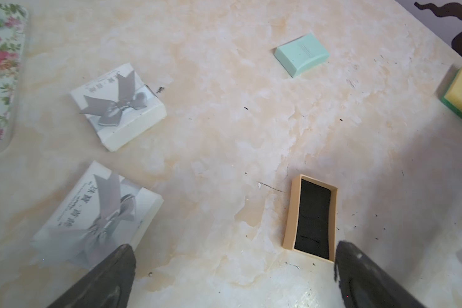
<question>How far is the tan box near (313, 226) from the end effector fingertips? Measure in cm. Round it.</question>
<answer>17 centimetres</answer>
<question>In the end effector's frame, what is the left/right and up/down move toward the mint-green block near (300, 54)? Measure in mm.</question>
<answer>Right 109 millimetres; up 45 millimetres</answer>
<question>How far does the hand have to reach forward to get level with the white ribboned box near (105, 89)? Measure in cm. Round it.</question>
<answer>17 centimetres</answer>
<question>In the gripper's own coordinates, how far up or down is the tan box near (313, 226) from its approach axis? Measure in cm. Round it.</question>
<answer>Down 10 centimetres</answer>
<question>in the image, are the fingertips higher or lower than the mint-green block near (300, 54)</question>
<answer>Lower</answer>
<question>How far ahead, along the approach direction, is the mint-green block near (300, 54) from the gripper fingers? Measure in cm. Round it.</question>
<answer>30 centimetres</answer>
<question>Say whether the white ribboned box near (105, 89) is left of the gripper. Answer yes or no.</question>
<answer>Yes</answer>
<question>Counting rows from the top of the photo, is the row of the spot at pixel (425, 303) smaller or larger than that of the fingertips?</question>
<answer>Larger</answer>
